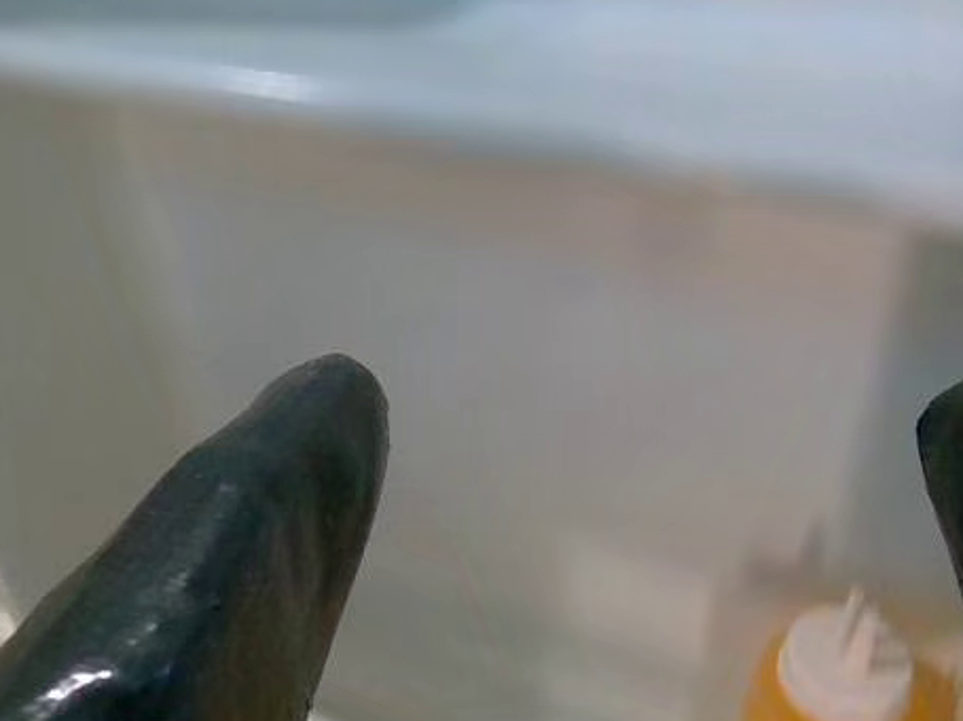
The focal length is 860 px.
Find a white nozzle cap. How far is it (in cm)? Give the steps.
Pixel: (843, 667)
Edges: (801, 711), (892, 635)
Span in the image = √((892 − 801)² + (711 − 635)²) = 119 px
Physical span ≈ 3.5 cm
Distance from the camera = focal length × physical span ÷ span in the image = 860 × 3.5 ÷ 119 = 25.3 cm
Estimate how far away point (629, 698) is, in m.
0.323
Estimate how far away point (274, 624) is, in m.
0.069
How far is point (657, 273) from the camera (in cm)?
22.2
